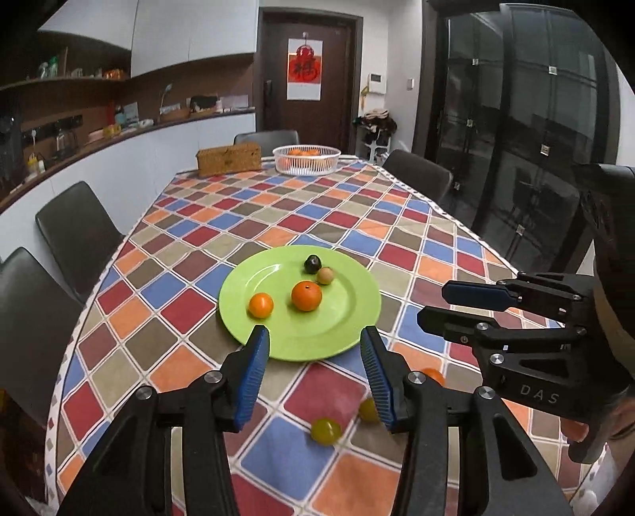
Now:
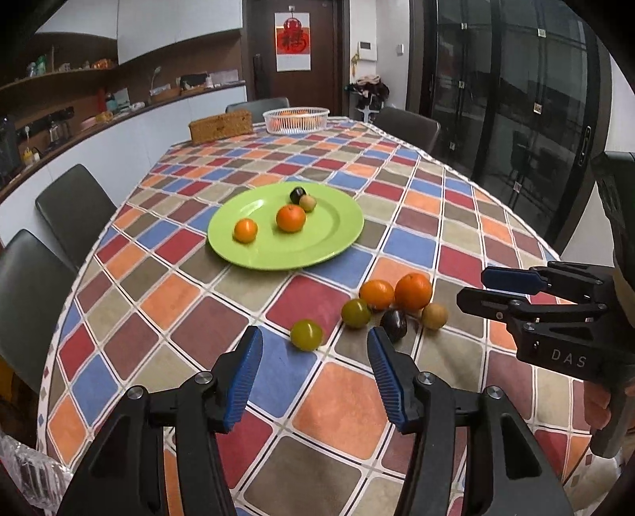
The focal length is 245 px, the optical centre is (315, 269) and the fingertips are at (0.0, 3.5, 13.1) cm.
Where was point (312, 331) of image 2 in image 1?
[332, 431]
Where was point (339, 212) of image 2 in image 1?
[356, 289]
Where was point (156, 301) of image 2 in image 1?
[167, 376]
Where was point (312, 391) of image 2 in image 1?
[329, 480]
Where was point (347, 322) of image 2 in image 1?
[363, 416]
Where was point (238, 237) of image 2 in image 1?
[253, 313]
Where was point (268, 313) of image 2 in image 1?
[286, 403]
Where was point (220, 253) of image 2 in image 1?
[233, 332]
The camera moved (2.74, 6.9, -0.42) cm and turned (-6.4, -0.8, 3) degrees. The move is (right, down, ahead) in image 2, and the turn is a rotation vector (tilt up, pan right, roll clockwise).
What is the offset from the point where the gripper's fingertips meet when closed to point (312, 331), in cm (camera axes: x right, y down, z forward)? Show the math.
Same point in image 1: (332, 431)
Lens distortion: too large to triangulate
Depth by eye ≈ 20.3 cm
Right of the camera = (x − centre x) × depth / focal length = (312 − 315) × 20.3 / 245 = -0.2 cm
Down from the camera = (y − centre y) × depth / focal length = (331 − 269) × 20.3 / 245 = 5.1 cm
Offset = (right, down, depth) − fingertips = (-0.2, 5.1, 20.3) − (0.0, 3.5, 13.1) = (-0.2, 1.6, 7.2) cm
Is that point where the fingertips would close? no
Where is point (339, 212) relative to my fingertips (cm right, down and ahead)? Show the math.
Same point in image 1: (356, 289)
Lens distortion: small
Corrected for the turn = (356, 289) rotated by (6.4, 0.8, -3) degrees = (360, 259)
Disparity in y = 259 − 212 = 47 px
Pixels from centre = 259 − 269 = -10 px
Depth = (focal length × move down − pixels from centre × move ahead) / disparity = (245 × 6.9 − (-10) × (-0.42)) / 47 = (1690.5 − 4.2) / 47 = 1686.3 / 47 = 35.9 cm
Right of the camera ≈ 3.7 cm
Down from the camera ≈ -8.7 cm
Offset = (right, down, depth) − fingertips = (3.7, -8.7, 35.9) − (0.0, 3.5, 13.1) = (3.7, -12.2, 22.8) cm
Is that point where the fingertips would close? no
